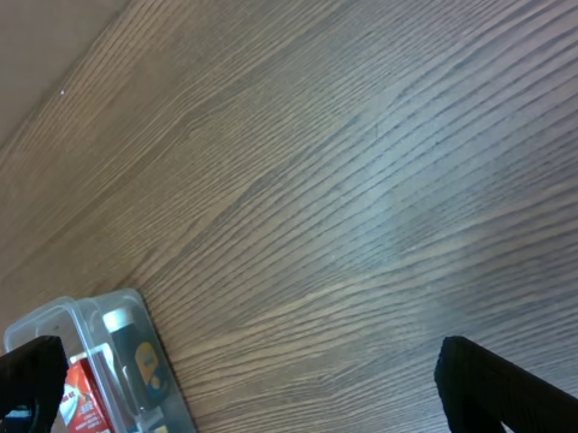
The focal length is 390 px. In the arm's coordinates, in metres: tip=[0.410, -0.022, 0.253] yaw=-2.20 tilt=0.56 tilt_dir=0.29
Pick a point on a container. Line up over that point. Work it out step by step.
Container: at (102, 326)
Where the gripper would land: (387, 230)
Gap right in the image: about -0.262 m
Gap up in the image: about -0.109 m
Image right, in the arm's axes = (cos(yaw), sin(yaw)) = (cos(-2.20), sin(-2.20)) = (-0.589, -0.808)
Image up, in the arm's axes = (-sin(yaw), cos(yaw)) = (0.808, -0.589)
Move = gap right * image right + gap up * image up = -0.262 * (-0.589, -0.808) + (-0.109) * (0.808, -0.589) = (0.066, 0.276) m
Target = tip + move = (0.410, -0.022) + (0.066, 0.276) = (0.476, 0.254) m
Distance to move = sqrt(0.066^2 + 0.276^2) = 0.284 m
Lined up to begin with (within 0.02 m)? 0.284 >= 0.02, so no
